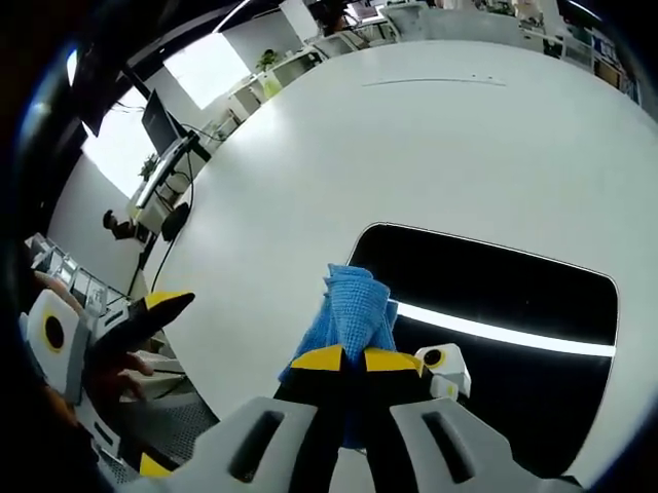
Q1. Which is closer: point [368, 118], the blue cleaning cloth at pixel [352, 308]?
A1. The blue cleaning cloth at pixel [352, 308].

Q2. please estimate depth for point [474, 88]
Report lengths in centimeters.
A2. 23.1 centimeters.

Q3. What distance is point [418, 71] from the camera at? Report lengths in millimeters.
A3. 327 millimeters.

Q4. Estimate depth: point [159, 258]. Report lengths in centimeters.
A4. 37.7 centimeters.

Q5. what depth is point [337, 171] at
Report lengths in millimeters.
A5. 232 millimeters.

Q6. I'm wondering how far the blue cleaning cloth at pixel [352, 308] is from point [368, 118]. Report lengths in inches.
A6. 11.0 inches.

